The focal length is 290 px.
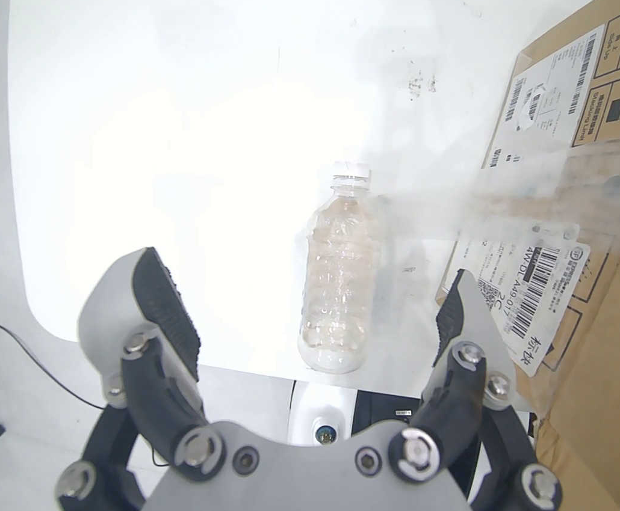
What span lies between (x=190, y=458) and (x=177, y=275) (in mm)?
276

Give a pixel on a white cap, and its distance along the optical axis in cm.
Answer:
(351,171), 26.6 cm

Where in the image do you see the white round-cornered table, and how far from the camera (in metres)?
[177,119], 0.265 metres

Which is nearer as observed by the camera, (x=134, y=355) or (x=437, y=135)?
(x=134, y=355)

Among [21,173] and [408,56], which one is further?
[21,173]

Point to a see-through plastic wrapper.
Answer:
[573,192]

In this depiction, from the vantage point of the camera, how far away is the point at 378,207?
10.73 inches

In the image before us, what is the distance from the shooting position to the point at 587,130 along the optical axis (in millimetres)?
143

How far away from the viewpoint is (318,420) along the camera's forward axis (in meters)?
0.652

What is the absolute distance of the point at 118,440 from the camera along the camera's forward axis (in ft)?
0.239

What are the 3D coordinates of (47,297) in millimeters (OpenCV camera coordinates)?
(-313, 50, 325)

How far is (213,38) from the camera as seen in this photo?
0.246 m

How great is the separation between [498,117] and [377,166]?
0.112 metres

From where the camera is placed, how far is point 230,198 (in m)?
0.281

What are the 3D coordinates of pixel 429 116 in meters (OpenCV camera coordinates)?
(0.105, -0.122, 0.250)

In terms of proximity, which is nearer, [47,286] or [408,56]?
[408,56]

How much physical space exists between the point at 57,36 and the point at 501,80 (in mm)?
412

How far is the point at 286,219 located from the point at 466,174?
172 millimetres

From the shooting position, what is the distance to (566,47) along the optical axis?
17.2 cm

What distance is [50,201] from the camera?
11.60 inches
